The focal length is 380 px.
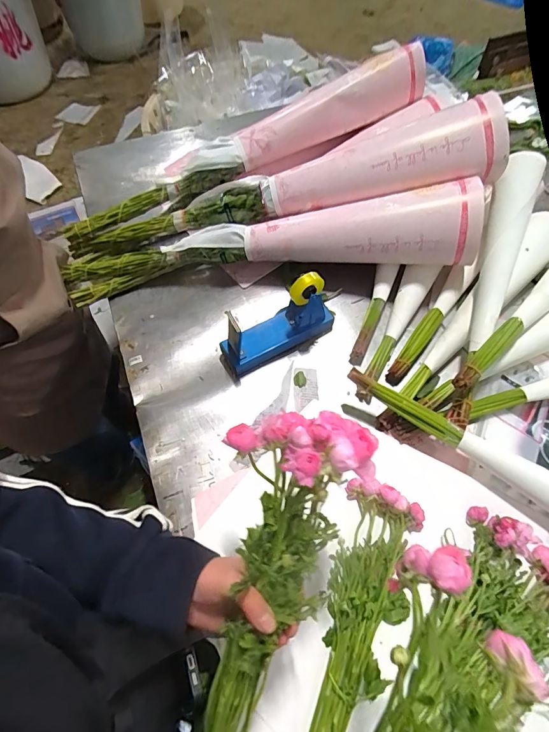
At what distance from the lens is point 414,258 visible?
0.68 metres

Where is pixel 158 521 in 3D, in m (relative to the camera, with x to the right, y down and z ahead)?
(-0.113, 0.151, 0.372)

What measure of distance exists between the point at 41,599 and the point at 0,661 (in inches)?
1.84

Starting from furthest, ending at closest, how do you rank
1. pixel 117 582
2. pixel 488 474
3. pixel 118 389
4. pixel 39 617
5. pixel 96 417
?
pixel 118 389 → pixel 96 417 → pixel 488 474 → pixel 117 582 → pixel 39 617

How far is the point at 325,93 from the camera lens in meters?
0.77

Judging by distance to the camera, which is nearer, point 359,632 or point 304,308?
point 359,632

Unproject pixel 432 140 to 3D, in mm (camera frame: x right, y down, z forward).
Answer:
(271, -388, 656)

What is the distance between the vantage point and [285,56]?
1.51 m

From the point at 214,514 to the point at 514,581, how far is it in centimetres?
40.9

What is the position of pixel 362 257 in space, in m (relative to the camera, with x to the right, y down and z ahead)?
(0.160, -0.198, 0.696)

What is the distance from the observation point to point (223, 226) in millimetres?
718

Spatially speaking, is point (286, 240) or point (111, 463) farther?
point (111, 463)

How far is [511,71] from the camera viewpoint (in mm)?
1141

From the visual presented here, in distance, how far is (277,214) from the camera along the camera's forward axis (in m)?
0.73

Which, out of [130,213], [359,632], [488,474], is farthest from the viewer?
[130,213]

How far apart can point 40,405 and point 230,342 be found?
430 mm

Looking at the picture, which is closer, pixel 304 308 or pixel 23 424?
pixel 304 308

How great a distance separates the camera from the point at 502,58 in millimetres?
1091

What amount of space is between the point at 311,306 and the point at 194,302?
23.7 cm

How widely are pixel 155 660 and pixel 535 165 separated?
900 millimetres

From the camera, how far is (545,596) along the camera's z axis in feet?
1.58

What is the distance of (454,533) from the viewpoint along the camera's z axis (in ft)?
1.74

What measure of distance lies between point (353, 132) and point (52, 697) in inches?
37.25
